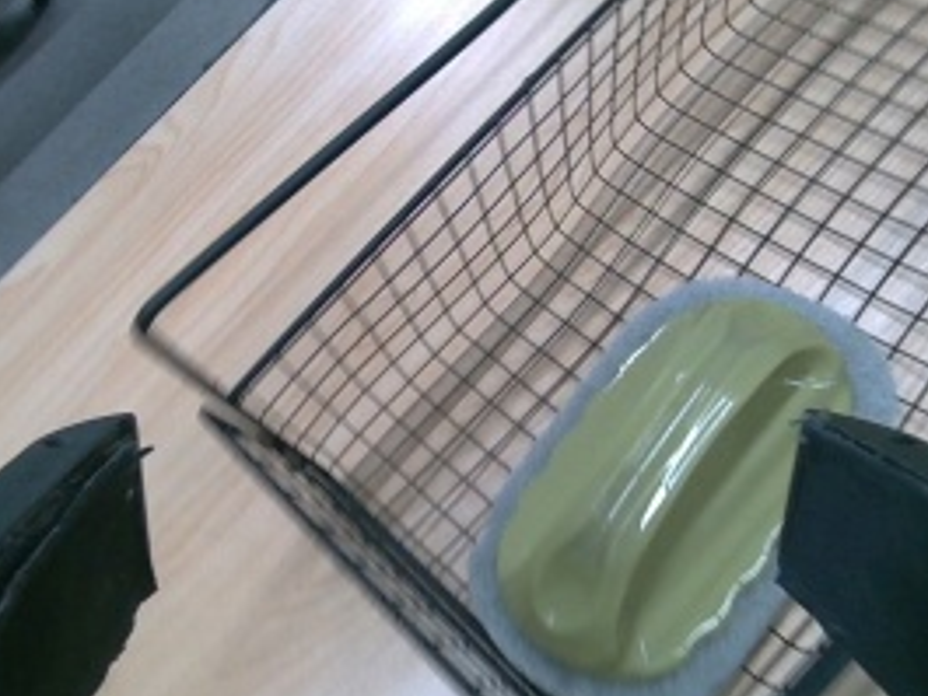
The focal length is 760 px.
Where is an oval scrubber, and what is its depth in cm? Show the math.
Position in the image: (621, 568)
Edges: (546, 691), (806, 301)
Size in pixels = √((806 − 546)² + (691 − 301)²) = 469 px
True size ≈ 13.3 cm
Distance from the camera = focal length × true size / size in pixels = 760 × 13.3 / 469 = 21.6 cm
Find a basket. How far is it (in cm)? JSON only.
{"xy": [849, 145], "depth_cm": 25.5}
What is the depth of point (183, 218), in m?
0.353
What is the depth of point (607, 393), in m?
0.216
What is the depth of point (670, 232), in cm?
26.5
